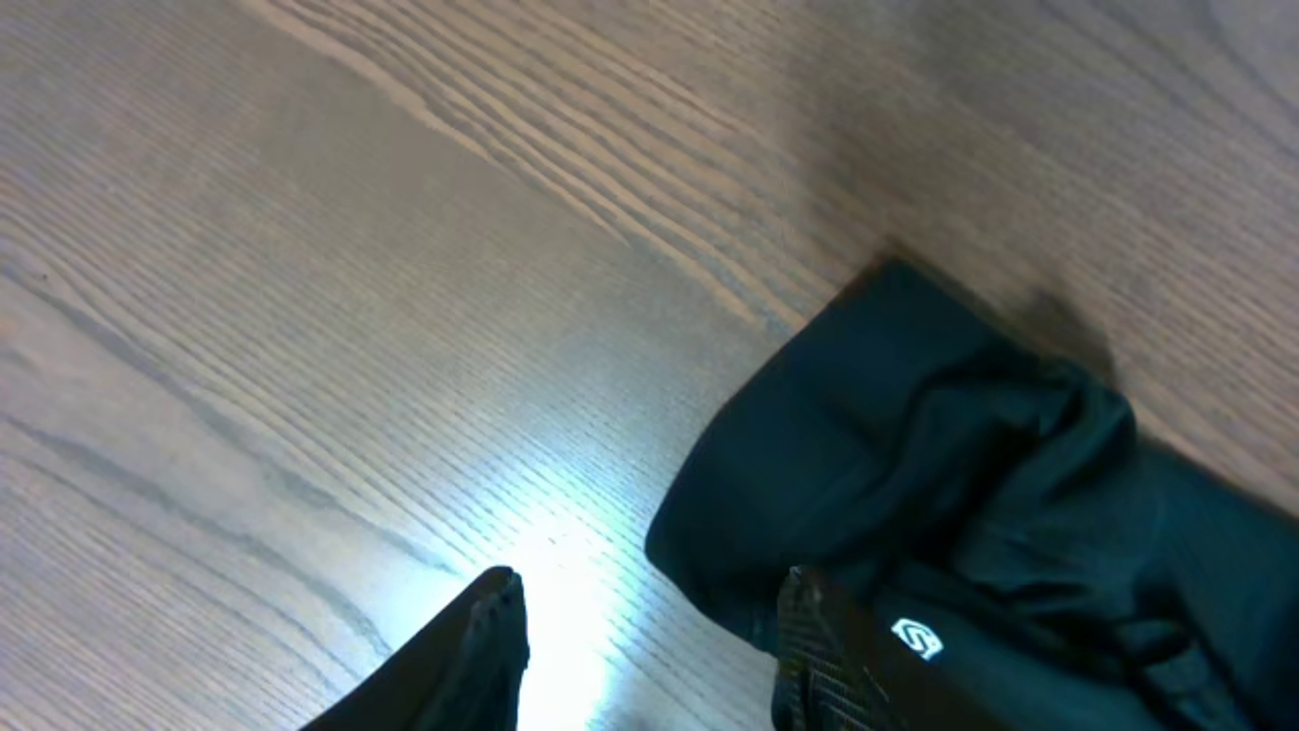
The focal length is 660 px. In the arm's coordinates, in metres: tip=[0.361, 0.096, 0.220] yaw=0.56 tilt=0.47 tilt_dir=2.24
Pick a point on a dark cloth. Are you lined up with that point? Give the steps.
Dark cloth: at (922, 459)
Going straight down, the gripper lands at: (678, 440)
Error right in the image ≈ 0.111 m
Error up in the image ≈ -0.005 m
Image right, in the arm's axes = (cos(yaw), sin(yaw)) = (cos(0.56), sin(0.56)) = (0.847, 0.531)
Image up, in the arm's axes = (-sin(yaw), cos(yaw)) = (-0.531, 0.847)
Move = error right · image right + error up · image up = 0.111 · (0.847, 0.531) + (-0.005) · (-0.531, 0.847) = (0.097, 0.055) m
Goal = tip + move = (0.361, 0.096) + (0.097, 0.055) = (0.458, 0.151) m
Distance to move = √(0.097² + 0.055²) = 0.112 m
Lined up (within 0.02 m)? 0.112 ≥ 0.02, so no
